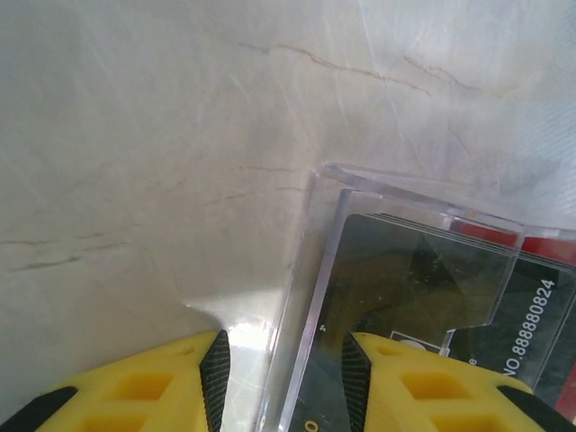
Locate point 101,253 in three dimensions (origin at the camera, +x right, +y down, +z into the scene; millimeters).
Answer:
(-34, 7, 66)

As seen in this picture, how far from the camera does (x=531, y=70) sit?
0.523ft

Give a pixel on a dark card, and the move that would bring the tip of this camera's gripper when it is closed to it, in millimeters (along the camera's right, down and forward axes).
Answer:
(405,288), offset (39, -12, 21)

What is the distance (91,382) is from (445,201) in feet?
0.446

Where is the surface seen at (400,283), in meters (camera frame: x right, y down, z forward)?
(0.038, 0.021, 0.114)

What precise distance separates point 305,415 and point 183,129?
0.099 m

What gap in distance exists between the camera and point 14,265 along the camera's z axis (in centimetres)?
5.8

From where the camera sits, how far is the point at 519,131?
17.4 cm

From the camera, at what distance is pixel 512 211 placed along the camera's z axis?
20.5 cm

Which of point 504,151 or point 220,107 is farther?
point 504,151

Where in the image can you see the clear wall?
(315,307)

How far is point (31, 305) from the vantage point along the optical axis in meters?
0.061

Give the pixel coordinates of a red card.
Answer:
(549, 247)

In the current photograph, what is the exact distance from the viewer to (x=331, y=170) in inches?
3.87

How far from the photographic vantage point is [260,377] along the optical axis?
0.354 feet

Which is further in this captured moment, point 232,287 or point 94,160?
point 232,287

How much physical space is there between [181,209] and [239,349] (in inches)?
1.84

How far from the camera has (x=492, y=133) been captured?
15.5cm

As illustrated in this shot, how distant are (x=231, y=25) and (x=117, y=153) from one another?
3.3 cm

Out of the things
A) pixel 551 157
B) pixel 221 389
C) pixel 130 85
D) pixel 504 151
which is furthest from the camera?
pixel 551 157
